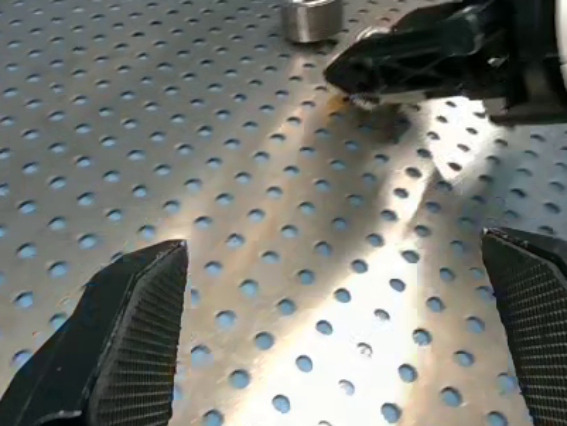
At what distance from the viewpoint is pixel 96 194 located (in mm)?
223

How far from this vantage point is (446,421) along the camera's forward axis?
0.591 ft

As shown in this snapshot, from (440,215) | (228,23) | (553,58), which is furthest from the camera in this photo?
(228,23)

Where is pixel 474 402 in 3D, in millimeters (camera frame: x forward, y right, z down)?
(184, 62, 61)

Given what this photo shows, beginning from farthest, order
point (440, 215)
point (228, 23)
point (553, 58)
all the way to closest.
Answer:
point (228, 23) > point (440, 215) > point (553, 58)

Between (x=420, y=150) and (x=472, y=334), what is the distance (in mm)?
93

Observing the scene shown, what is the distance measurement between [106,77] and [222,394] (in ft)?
0.55

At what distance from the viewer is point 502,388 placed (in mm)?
187

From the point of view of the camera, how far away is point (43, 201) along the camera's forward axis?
8.58 inches

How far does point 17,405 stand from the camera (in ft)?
0.21

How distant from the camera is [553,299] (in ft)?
0.26

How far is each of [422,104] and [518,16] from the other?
97mm

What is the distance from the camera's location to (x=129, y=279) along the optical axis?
0.08 m

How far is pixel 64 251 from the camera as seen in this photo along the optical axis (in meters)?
0.20

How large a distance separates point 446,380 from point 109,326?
14.5cm

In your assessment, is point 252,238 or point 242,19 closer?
point 252,238

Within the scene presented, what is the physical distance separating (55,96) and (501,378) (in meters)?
0.22

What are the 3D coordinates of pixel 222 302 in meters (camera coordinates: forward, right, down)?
(0.198, -0.021, 0.031)

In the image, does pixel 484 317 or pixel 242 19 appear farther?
pixel 242 19

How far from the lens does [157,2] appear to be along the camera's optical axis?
31.6 centimetres

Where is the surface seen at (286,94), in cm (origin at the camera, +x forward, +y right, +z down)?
(27.6, 0.1, -6.0)

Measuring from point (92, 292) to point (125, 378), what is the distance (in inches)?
0.61

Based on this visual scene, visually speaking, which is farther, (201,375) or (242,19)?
(242,19)
